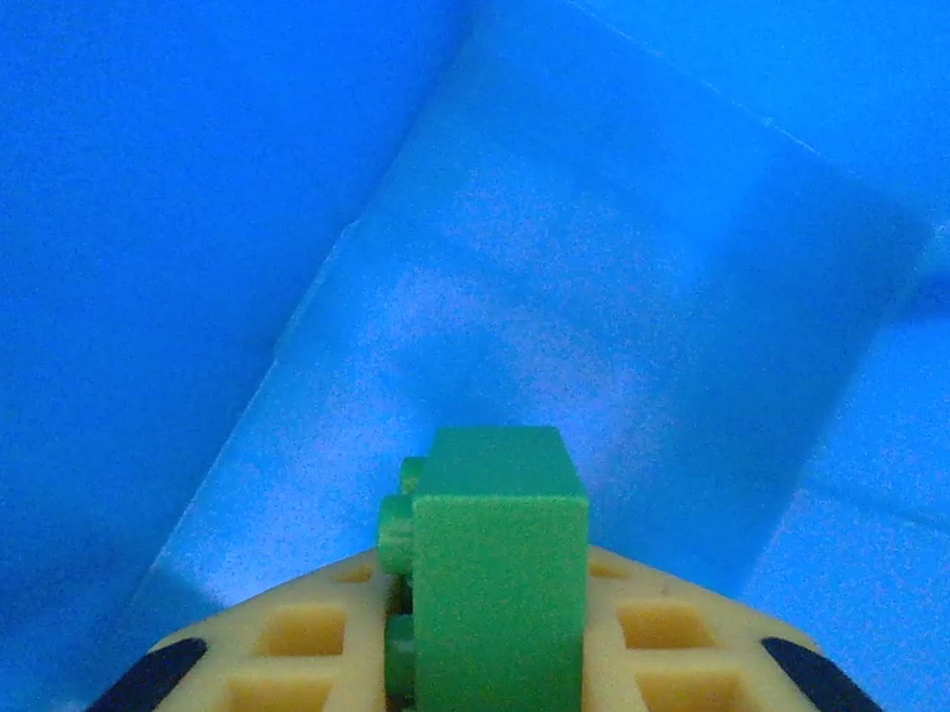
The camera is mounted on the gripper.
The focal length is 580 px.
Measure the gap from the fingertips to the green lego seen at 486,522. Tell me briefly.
Around 3.6 cm to the green lego seen at 486,522.

